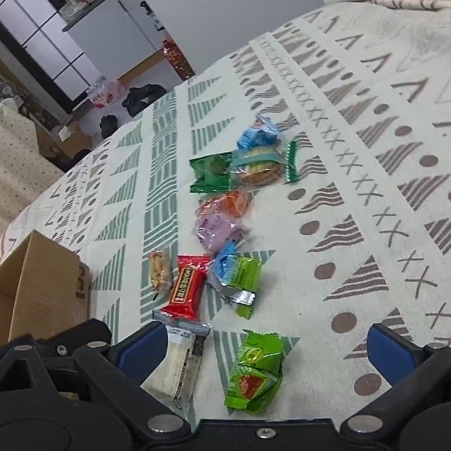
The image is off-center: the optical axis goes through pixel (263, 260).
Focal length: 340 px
### how far is the green pack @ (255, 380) from the camera along each axis (x right, y down, z forward)? give three numbers in centimetres.
(-0.7, 9.1, 21.4)

